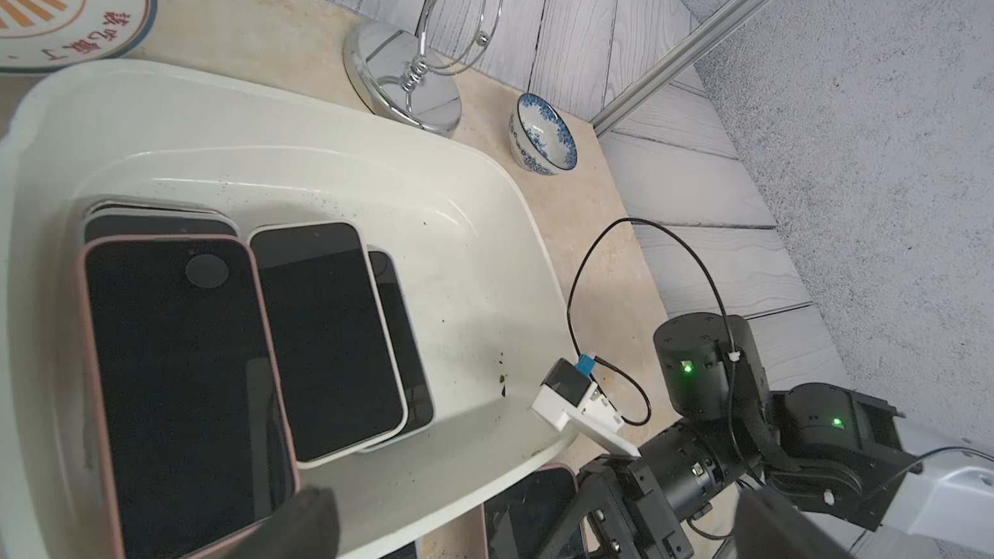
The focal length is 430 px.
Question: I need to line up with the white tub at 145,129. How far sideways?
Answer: My estimate is 231 mm to the left.

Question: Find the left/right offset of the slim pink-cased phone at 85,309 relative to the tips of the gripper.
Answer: 195 mm to the left or so.

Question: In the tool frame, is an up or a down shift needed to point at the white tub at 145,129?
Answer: You'd move up.

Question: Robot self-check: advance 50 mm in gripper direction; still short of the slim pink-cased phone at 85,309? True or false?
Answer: True.

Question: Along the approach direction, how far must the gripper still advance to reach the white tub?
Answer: Estimated 206 mm.

